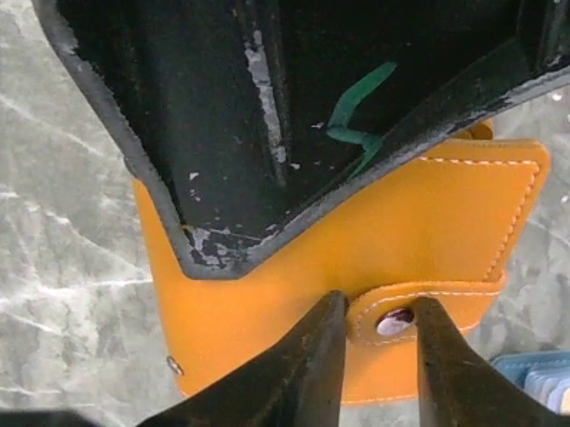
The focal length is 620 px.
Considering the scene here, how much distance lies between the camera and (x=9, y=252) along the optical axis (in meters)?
0.21

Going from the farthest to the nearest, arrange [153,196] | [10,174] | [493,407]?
[10,174], [153,196], [493,407]

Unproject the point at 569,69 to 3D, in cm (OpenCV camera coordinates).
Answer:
(3.7, -1.9, 7.6)

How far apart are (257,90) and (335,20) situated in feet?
0.05

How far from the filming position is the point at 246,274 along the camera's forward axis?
0.428ft

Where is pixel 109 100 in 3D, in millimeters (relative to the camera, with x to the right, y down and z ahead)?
(-23, -15, 91)

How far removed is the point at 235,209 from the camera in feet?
0.38

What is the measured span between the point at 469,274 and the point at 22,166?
0.14m

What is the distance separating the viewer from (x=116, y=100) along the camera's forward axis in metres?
0.09

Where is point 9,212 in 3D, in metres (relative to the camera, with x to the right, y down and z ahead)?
(-0.082, 0.000, 0.206)

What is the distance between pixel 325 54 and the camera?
9.1cm

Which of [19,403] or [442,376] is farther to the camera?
[19,403]

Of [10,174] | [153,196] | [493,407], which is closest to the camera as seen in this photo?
[493,407]

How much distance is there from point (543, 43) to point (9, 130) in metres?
0.17

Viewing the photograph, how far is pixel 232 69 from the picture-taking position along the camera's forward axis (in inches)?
3.70

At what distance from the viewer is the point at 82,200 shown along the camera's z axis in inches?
8.10

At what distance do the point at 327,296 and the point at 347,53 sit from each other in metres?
0.07

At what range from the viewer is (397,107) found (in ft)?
0.31

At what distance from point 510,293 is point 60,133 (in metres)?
0.16

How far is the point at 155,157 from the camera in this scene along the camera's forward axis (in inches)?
4.16

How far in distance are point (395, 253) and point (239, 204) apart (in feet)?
0.12

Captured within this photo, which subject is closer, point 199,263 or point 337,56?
point 337,56

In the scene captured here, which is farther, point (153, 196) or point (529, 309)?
point (529, 309)
